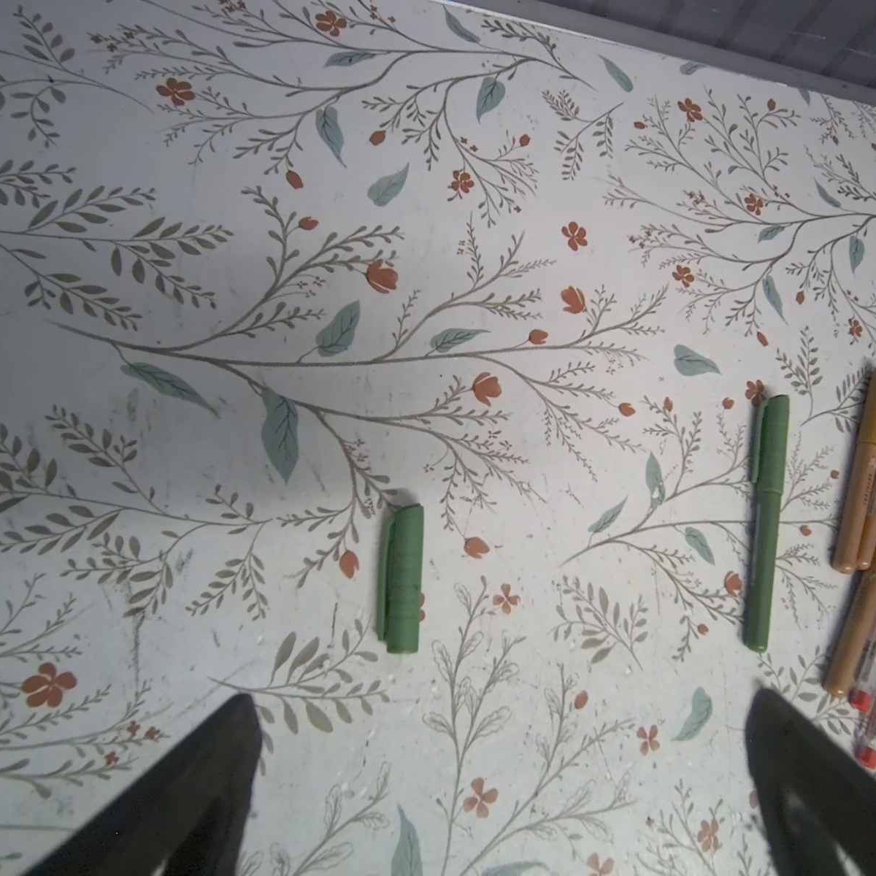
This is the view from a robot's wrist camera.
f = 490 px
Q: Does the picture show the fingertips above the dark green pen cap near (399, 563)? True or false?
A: false
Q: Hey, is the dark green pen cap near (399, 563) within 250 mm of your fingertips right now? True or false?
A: true
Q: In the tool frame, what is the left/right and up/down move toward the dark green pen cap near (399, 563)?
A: left: 42 mm and down: 50 mm
